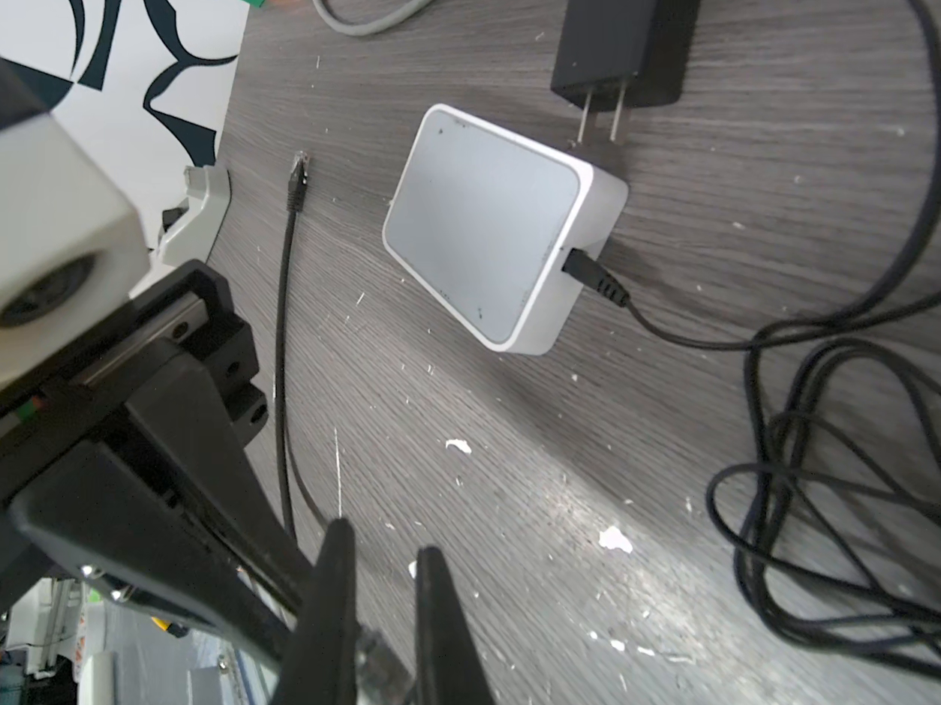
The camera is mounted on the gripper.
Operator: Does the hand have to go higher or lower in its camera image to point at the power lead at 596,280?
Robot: Up
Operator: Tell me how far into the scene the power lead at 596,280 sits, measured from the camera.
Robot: Approximately 163mm
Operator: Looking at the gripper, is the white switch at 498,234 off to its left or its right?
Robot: Right
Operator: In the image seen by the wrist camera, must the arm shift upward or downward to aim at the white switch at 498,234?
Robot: Up
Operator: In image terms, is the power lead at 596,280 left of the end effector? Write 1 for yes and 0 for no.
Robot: 0
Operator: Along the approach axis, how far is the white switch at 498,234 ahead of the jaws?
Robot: Approximately 115mm
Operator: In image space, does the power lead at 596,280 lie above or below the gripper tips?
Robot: Above
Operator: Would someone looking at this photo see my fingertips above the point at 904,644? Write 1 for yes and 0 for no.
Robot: 1
